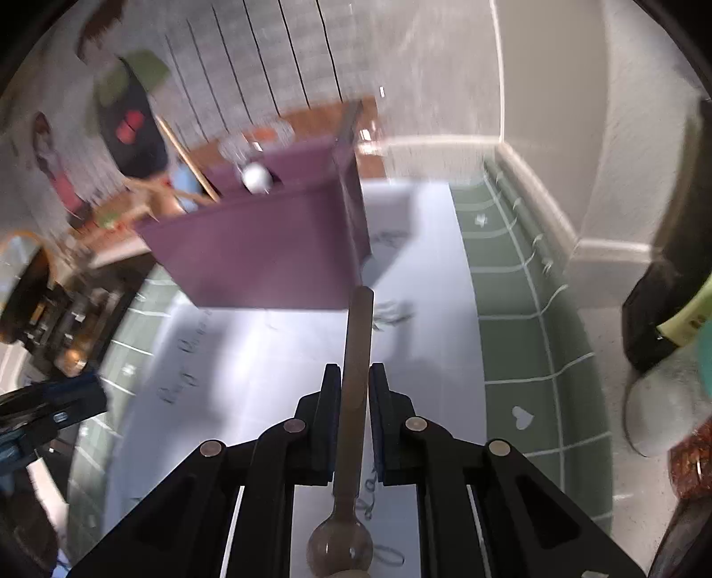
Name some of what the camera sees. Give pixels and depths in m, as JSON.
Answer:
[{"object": "brown spoon", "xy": [353, 378], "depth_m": 0.105}]

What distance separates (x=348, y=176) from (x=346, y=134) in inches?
1.58

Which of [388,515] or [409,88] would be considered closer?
[388,515]

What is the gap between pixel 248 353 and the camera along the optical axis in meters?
0.20

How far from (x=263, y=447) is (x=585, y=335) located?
0.570ft

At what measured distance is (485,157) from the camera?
10.43 inches

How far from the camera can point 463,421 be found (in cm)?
14.0

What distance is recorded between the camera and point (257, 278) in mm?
192

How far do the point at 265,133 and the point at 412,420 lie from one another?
0.36m

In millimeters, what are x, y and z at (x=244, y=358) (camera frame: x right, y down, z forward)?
(-86, 44, 198)

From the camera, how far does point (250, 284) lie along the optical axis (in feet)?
0.65

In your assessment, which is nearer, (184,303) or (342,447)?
(342,447)

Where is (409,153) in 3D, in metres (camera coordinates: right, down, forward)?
(0.064, -0.178, 0.287)

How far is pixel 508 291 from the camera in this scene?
0.610 ft

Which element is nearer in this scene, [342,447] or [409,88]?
[342,447]

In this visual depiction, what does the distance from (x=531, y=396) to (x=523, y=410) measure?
0.01 meters

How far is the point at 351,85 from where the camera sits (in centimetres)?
23.7

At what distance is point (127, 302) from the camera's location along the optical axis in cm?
28.3
